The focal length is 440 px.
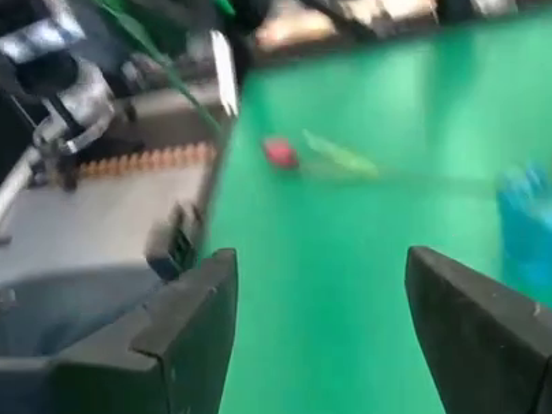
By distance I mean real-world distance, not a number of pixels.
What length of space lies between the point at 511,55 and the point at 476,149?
213mm

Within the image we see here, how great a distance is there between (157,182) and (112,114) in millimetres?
711

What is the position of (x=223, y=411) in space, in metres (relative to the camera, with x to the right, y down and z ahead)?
(-0.045, 0.175, 0.379)

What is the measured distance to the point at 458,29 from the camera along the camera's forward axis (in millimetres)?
708

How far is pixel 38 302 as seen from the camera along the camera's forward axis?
0.75m

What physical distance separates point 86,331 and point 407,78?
25.53 inches

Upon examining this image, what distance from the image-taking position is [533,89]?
55.8 cm

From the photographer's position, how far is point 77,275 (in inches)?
31.57

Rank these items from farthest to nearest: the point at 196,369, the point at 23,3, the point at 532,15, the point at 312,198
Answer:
1. the point at 532,15
2. the point at 312,198
3. the point at 23,3
4. the point at 196,369

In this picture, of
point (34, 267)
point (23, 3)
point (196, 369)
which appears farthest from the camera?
point (34, 267)

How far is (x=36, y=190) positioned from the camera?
7.851ft

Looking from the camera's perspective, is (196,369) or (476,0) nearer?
(196,369)

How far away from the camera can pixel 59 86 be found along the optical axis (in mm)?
271

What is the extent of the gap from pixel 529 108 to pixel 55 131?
8.394 feet

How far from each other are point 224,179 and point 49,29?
1.204 feet

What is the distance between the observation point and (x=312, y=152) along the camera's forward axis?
594 millimetres

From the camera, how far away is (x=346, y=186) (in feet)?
1.74

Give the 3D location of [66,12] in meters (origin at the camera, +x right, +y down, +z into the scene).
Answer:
(-0.120, -0.111, 0.247)

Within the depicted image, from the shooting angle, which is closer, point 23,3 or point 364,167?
point 23,3

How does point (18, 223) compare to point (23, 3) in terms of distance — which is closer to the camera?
point (23, 3)

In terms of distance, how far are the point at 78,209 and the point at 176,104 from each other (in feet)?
2.75

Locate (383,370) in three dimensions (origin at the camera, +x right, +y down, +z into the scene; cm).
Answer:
(8.8, 13.5, 36.6)

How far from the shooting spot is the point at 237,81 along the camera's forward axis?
2.514 ft
